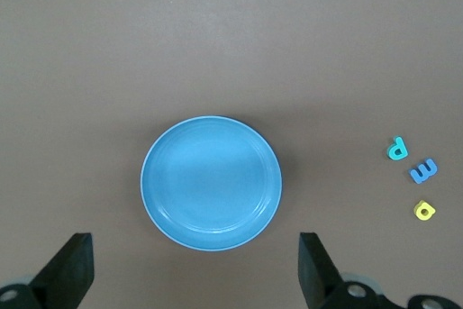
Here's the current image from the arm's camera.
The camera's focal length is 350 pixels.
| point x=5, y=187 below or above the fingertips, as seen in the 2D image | above |
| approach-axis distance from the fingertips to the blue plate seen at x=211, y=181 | 33.6 centimetres |
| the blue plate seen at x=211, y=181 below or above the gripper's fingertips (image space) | above |
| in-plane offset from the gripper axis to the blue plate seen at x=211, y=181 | left 0.2 centimetres and down 7.3 centimetres |
